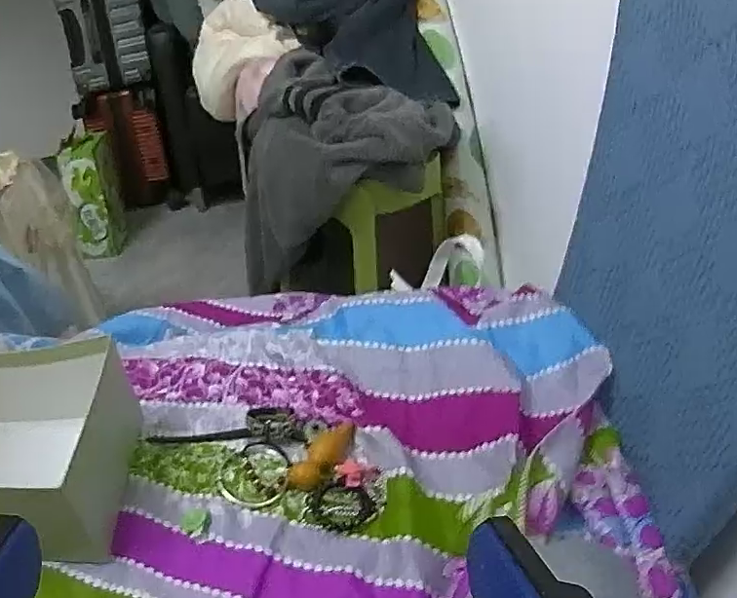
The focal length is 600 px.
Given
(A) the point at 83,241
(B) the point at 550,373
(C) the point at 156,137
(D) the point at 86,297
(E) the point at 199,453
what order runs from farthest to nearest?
(C) the point at 156,137 > (A) the point at 83,241 > (D) the point at 86,297 > (B) the point at 550,373 > (E) the point at 199,453

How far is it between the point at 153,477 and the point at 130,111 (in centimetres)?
155.1

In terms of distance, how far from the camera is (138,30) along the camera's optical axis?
5.236 ft

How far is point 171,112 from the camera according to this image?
1.693 metres

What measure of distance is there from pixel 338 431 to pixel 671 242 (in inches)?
13.31

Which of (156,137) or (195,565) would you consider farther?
(156,137)

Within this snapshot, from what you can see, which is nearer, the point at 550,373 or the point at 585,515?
the point at 585,515

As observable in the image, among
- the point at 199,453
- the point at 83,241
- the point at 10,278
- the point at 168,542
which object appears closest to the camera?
the point at 168,542

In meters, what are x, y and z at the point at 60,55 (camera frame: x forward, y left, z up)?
(2.059, 1.192, 1.034)

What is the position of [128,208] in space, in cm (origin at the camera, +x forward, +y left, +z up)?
(192.0, 81.1, 32.3)

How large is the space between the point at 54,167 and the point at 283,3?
1.557m

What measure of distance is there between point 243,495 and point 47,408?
0.783 feet

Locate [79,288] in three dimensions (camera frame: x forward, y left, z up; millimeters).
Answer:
(1095, 572, 28)

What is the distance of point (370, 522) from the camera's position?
1.552 feet

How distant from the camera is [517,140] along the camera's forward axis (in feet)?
3.111

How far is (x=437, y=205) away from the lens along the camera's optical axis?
1.122 m

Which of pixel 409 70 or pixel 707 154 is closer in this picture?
pixel 707 154

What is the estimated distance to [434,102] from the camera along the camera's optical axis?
1044mm

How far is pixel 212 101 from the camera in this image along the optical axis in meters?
1.458

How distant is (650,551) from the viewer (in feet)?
1.333

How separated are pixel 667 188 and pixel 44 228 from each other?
999mm

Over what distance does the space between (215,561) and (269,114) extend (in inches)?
33.12

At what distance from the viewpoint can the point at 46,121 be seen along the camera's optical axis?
87.10 inches
